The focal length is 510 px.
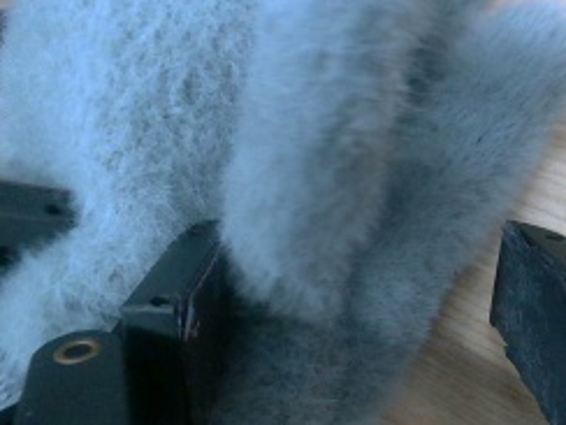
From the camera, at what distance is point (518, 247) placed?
0.083 metres

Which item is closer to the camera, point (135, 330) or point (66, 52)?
point (135, 330)

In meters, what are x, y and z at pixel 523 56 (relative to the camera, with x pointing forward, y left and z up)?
(0.099, -0.048, 0.031)

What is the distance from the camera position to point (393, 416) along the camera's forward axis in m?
0.108

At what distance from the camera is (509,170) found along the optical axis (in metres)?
0.097

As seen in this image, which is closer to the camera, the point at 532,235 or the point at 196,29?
the point at 532,235

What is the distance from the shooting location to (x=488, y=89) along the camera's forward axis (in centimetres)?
10.0

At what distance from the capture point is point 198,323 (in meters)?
0.073

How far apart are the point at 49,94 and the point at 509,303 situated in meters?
0.105

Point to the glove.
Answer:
[337, 191]

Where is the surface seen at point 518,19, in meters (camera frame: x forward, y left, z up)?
(0.102, -0.049, 0.040)

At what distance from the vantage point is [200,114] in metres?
0.108

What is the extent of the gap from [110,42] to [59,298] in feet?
0.181

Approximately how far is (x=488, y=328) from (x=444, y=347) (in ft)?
0.035

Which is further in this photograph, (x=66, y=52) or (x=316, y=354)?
(x=66, y=52)

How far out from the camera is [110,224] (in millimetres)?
92

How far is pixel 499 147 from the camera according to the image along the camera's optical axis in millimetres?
97

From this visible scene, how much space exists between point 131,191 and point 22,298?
2.5 cm
